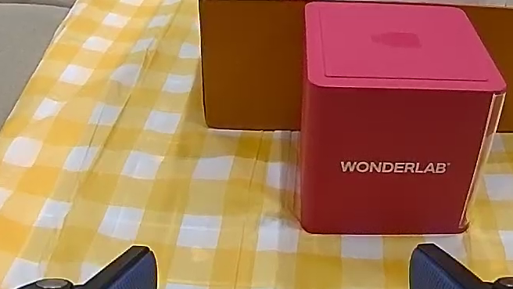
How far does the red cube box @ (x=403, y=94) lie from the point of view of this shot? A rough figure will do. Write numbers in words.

Thirteen inches.

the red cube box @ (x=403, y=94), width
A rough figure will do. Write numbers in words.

Five inches.

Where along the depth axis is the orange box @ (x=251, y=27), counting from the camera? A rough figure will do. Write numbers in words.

Seventeen inches.

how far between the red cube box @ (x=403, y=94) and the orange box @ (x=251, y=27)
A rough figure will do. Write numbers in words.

Six inches.

